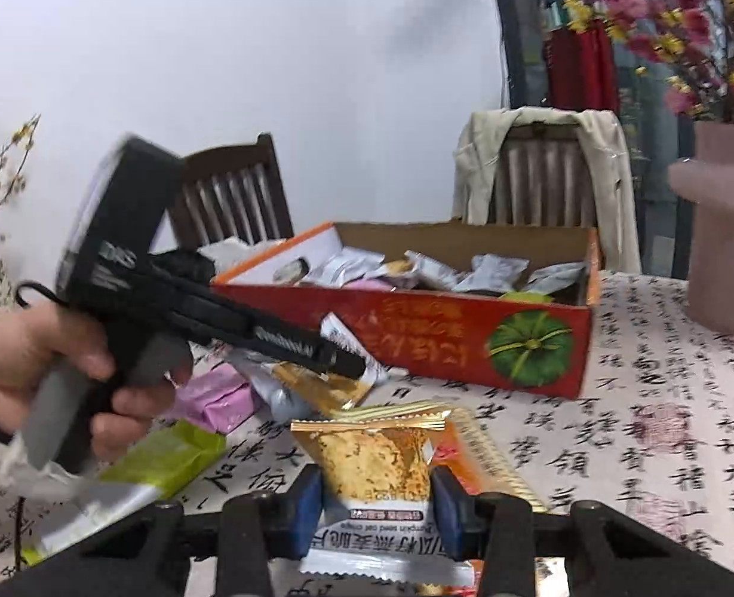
Could you estimate how far the gold-and-white snack packet located at (375, 477) is from the camera, in centimeters? Roughly is fine.
=> 12 cm.
Compute the depth of the similar gold packet located at (487, 453) in camera coordinates. In centimeters, please. Roughly is fine.
=> 24 cm.
Tell me if the worktop located at (674, 477) is beyond 30 cm from the camera.
=> No.
What distance is the surface at (337, 129) from the camera at, in centimeters? Roughly is fine.
=> 159 cm.
How much distance separates the camera from the surface at (647, 246), in centimeters? Roughly is fine.
=> 179 cm.
Out of the surface at (216, 463) and the surface at (191, 26), which one is the farther away?
=> The surface at (191, 26).
